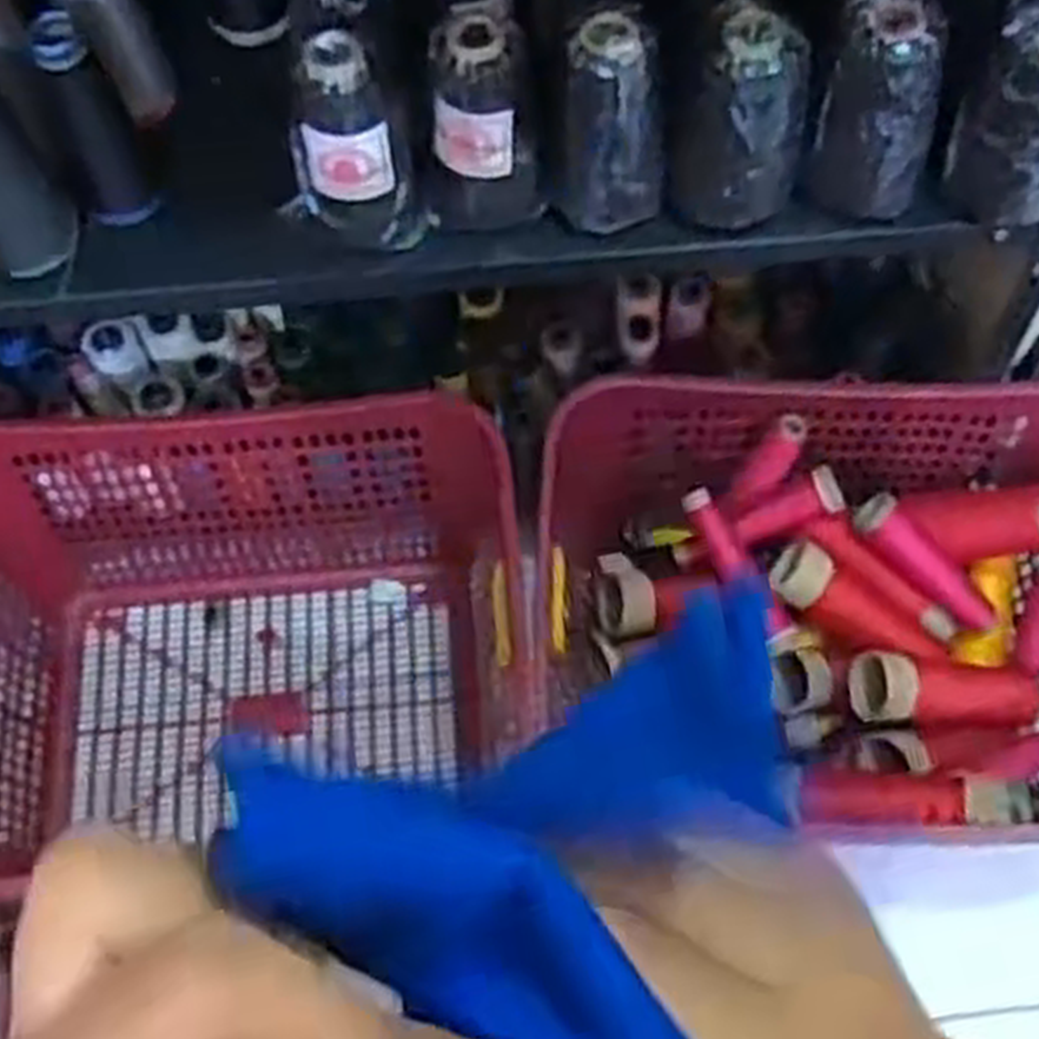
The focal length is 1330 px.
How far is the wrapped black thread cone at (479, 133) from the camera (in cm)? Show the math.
Opposite edges: (466, 9), (493, 231)
Actual size ≈ 16.5 cm
Apparent size = √((493 − 466)² + (231 − 9)²) = 224 px
Distance = focal length × actual size / apparent size = 1330 × 16.5 / 224 = 98.0 cm
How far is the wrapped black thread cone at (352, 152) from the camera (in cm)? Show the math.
Opposite edges: (325, 29), (373, 250)
Actual size ≈ 16.4 cm
Apparent size = √((373 − 325)² + (250 − 29)²) = 226 px
Distance = focal length × actual size / apparent size = 1330 × 16.4 / 226 = 96.5 cm
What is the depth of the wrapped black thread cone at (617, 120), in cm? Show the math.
Opposite edges: (616, 5), (609, 235)
Actual size ≈ 17.0 cm
Apparent size = √((616 − 609)² + (235 − 5)²) = 230 px
Distance = focal length × actual size / apparent size = 1330 × 17.0 / 230 = 98.3 cm
